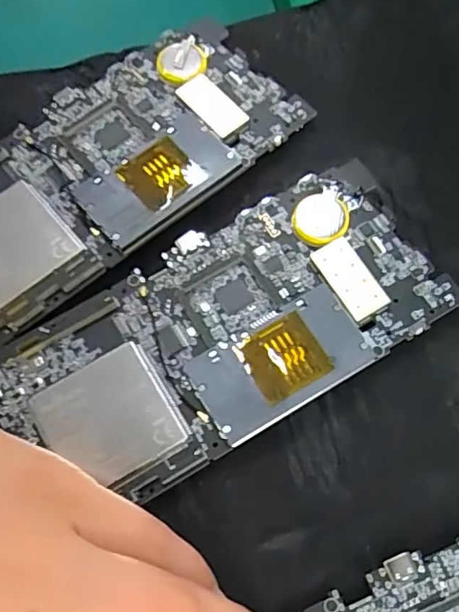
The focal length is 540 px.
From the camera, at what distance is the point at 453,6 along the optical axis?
0.243m

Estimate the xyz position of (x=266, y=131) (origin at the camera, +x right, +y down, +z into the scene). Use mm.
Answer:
(15, -66, 223)

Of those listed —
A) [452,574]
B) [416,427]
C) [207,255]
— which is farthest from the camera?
[207,255]

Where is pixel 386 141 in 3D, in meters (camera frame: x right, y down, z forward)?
(0.062, -0.063, 0.221)

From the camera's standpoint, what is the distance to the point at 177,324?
0.629 ft

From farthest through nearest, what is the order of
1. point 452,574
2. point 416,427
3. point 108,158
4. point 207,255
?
point 108,158 > point 207,255 > point 416,427 > point 452,574

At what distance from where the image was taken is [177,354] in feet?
0.613

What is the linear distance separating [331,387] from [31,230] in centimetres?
12.3

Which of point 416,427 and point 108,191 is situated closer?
point 416,427

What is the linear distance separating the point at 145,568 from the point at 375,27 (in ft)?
0.762

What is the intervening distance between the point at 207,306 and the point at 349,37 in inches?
5.39

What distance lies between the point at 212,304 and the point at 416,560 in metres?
0.107

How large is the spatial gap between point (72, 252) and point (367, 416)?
4.71 inches

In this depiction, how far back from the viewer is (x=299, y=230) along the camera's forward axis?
200 mm

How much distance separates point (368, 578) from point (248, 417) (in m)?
0.061

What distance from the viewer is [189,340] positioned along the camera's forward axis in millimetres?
189

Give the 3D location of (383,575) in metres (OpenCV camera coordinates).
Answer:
(0.046, 0.080, 0.149)

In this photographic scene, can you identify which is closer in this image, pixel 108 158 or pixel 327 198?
pixel 327 198

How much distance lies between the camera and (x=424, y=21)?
24.0cm

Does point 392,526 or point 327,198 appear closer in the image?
point 392,526

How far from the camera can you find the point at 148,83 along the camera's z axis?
0.236 meters

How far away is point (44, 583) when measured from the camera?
0.115 m

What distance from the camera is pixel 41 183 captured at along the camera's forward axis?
222 millimetres
